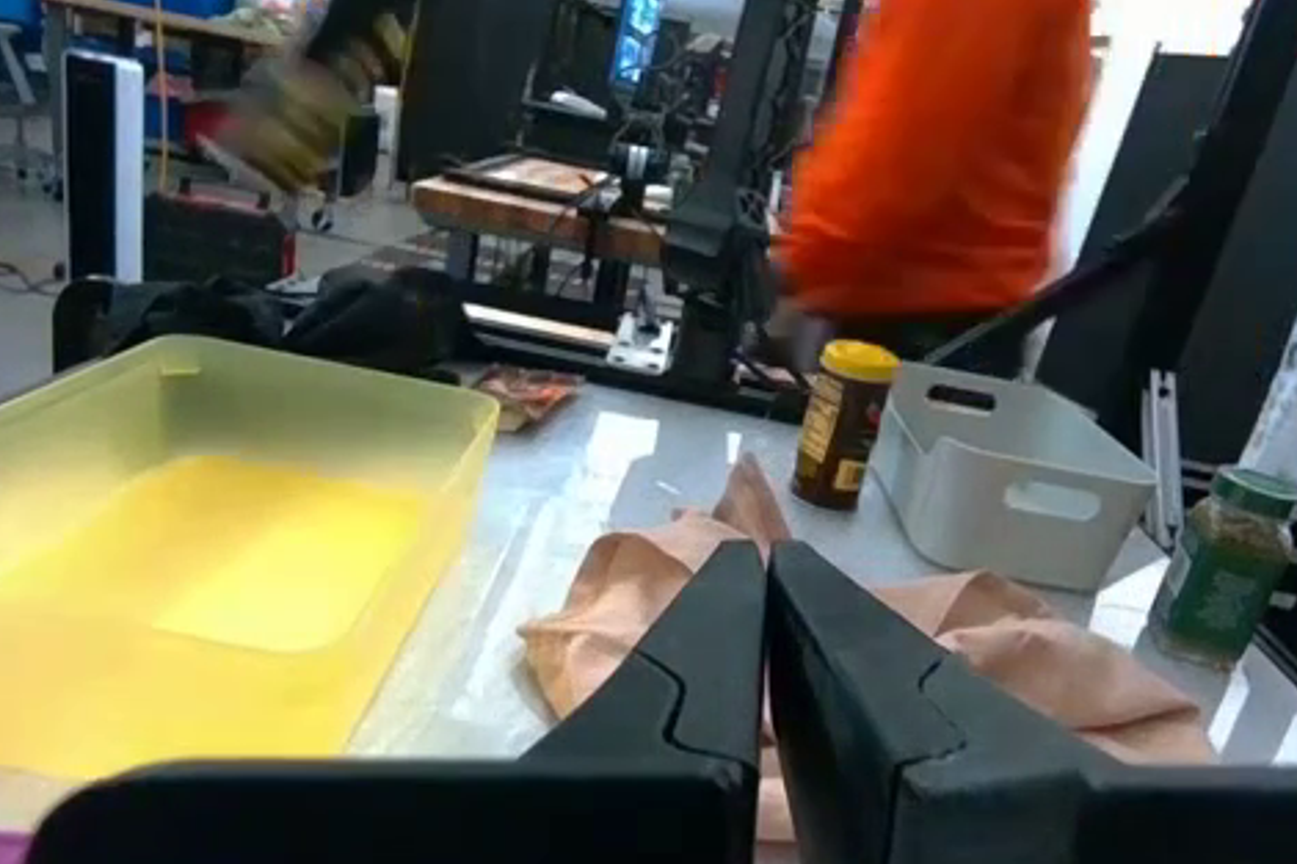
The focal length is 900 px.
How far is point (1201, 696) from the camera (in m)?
0.477
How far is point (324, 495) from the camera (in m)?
0.495
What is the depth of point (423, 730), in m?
0.343
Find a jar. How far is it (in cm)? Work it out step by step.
Pixel: (1237, 547)
Opposite edges: (1192, 657), (1261, 477)
Apparent size = √((1261 − 1192)² + (657 − 477)²) = 193 px
True size ≈ 11.0 cm
Depth = focal length × true size ÷ apparent size = 900 × 11.0 ÷ 193 = 51.3 cm
